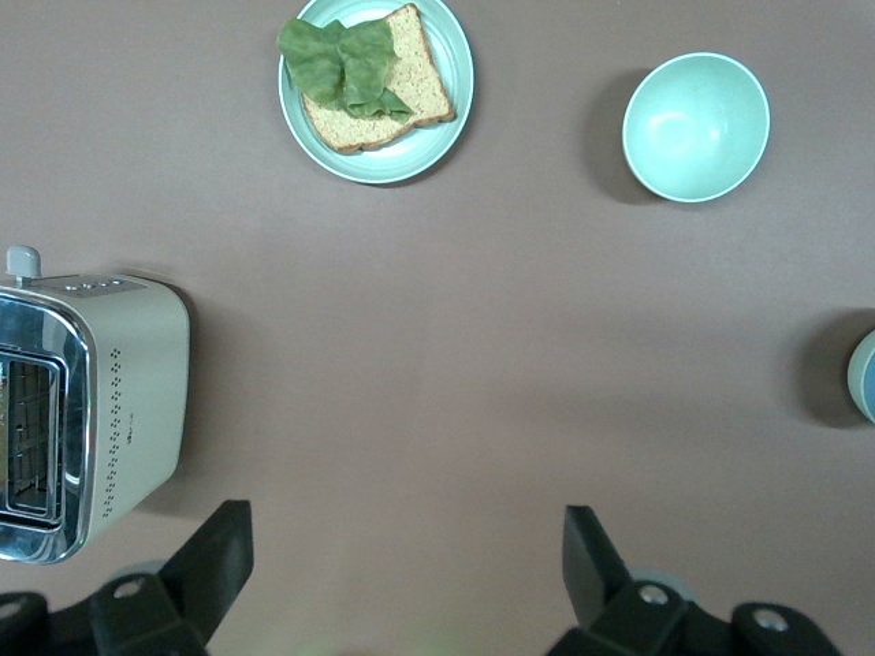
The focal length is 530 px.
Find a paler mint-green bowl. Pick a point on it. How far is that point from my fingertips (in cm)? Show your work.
Where the fingertips would meet: at (408, 534), depth ≈ 16.4 cm
Paler mint-green bowl: at (697, 115), depth ≈ 53.1 cm
Ahead = object depth - fingertip depth = 53.1 - 16.4 = 36.7 cm
Right of the fingertips ≈ 26.9 cm
Down from the fingertips ≈ -28.3 cm
Distance = √(ahead² + right² + down²) = √(36.7² + 26.9² + (-28.3)²) = 53.6 cm
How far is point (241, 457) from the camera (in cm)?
64.2
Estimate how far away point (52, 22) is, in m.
0.565
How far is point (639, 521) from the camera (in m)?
0.625
